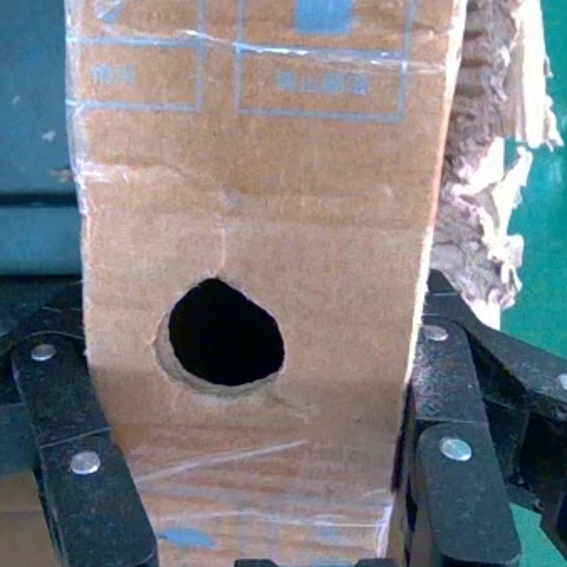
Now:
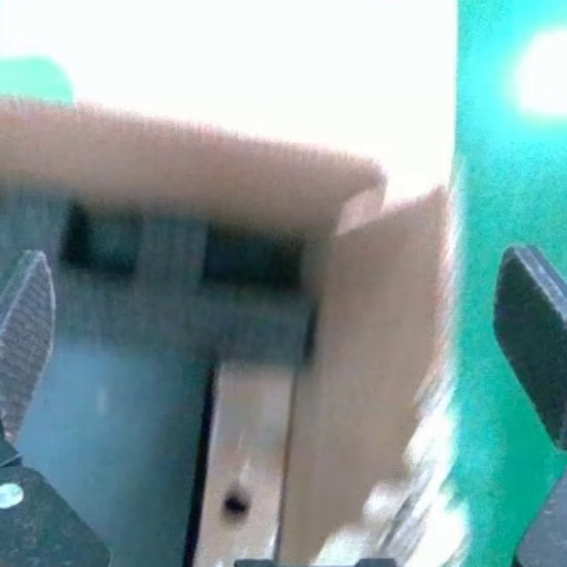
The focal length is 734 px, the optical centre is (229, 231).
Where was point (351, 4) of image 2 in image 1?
out of view
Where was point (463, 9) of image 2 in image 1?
out of view
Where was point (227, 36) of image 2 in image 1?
out of view
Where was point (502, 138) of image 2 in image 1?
out of view
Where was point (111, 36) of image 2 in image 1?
out of view
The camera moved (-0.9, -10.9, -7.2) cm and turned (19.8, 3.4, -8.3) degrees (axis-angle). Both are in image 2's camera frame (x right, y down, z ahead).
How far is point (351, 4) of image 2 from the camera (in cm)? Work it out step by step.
Same point in image 1: out of view, so can't triangulate
Depth ≈ 48.6 cm
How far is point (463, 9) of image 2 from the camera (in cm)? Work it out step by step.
Same point in image 1: out of view, so can't triangulate
Depth ≈ 49.6 cm
